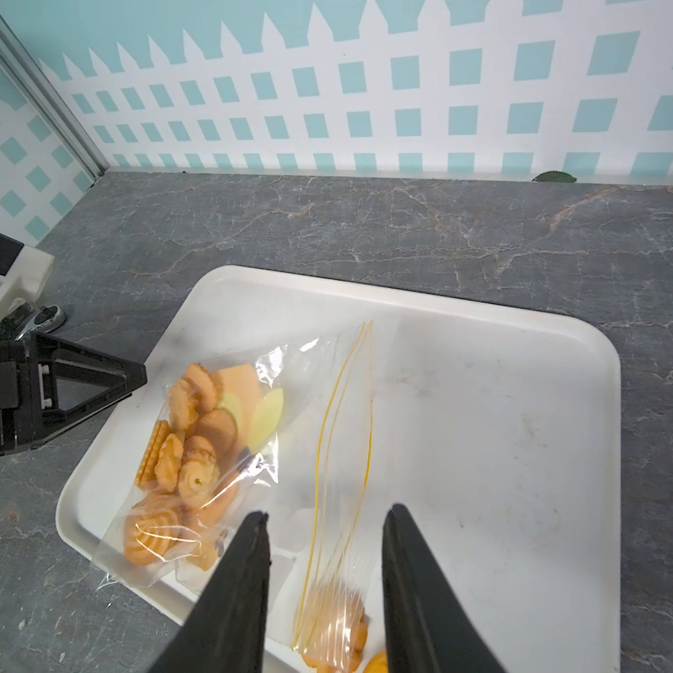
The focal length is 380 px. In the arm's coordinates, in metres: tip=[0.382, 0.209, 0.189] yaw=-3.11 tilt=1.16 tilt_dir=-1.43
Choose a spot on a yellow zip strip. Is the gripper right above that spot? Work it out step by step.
Yellow zip strip: pixel (369, 452)
Going straight down, the gripper lands at: (395, 609)
Offset right in the picture ≈ -0.008 m
Offset up in the picture ≈ 0.089 m
Picture right, in the arm's axes = (cos(yaw), sin(yaw)) = (cos(-3.11), sin(-3.11)) = (-1.000, -0.032)
Picture up, in the arm's axes = (-sin(yaw), cos(yaw)) = (0.032, -1.000)
Move = offset right × picture right + offset up × picture up = -0.008 × (-1.000, -0.032) + 0.089 × (0.032, -1.000) = (0.011, -0.089) m
Goal = tip + move = (0.382, 0.209) + (0.011, -0.089) = (0.393, 0.120) m
Distance to move = √(0.011² + (-0.089)²) = 0.090 m
Lined up (within 0.02 m)? 0.090 ≥ 0.02, so no
